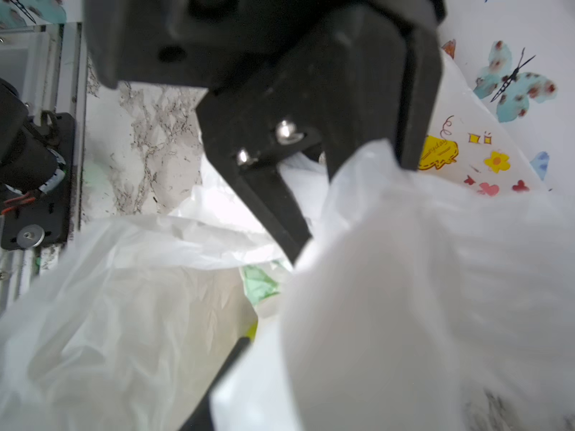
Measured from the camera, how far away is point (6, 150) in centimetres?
27.9

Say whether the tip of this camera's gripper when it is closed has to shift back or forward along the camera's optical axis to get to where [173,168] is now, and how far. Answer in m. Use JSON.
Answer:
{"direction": "forward", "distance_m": 0.285}

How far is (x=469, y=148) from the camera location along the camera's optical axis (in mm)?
379

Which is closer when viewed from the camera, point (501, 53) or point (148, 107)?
point (148, 107)

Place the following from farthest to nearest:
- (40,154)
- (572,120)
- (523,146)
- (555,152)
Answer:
(523,146)
(555,152)
(572,120)
(40,154)

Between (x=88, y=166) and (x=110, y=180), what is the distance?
0.044m

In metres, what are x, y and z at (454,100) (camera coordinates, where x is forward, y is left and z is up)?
(0.414, -0.290, 0.187)

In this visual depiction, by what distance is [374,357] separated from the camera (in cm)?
5.0

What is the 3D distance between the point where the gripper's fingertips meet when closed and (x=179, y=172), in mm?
350

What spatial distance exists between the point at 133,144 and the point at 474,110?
0.570 m

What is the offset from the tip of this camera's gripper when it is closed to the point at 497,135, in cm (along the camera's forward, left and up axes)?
(30.0, -34.7, 17.4)

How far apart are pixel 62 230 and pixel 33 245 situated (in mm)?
33

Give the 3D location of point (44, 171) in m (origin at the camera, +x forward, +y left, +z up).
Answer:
(0.326, 0.326, 0.055)

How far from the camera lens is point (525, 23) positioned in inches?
16.22

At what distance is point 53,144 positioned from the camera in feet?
1.176

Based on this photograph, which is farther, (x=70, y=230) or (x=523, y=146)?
(x=523, y=146)

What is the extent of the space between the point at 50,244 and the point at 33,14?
41.4cm

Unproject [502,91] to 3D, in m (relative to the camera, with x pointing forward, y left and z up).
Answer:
(0.464, -0.419, 0.225)

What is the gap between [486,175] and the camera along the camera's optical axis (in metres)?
0.363

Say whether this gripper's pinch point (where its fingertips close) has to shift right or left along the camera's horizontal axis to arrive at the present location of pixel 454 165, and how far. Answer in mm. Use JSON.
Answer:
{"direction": "right", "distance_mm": 244}

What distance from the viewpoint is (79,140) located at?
14.96 inches

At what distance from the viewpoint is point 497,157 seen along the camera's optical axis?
0.378 meters

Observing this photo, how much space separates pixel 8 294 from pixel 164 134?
0.275 meters

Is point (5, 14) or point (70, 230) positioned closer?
point (70, 230)

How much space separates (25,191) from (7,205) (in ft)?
0.079

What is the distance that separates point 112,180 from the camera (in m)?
0.365

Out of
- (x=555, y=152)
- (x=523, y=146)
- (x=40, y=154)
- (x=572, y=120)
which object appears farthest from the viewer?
(x=523, y=146)
